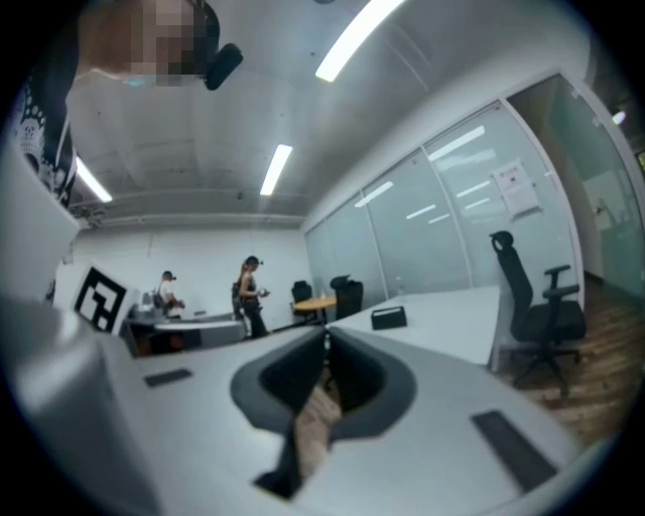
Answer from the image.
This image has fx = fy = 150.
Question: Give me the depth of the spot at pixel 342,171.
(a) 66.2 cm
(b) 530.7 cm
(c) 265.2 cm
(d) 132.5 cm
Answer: c

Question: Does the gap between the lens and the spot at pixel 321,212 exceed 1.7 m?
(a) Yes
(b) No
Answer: a

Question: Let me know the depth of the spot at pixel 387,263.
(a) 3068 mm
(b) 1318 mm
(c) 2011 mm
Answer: c

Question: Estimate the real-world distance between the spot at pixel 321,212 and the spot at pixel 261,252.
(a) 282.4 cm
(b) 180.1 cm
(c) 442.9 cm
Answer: b

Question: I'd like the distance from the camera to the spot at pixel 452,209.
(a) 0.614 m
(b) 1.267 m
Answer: b

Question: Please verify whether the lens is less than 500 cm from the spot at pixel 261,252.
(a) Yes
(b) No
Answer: a

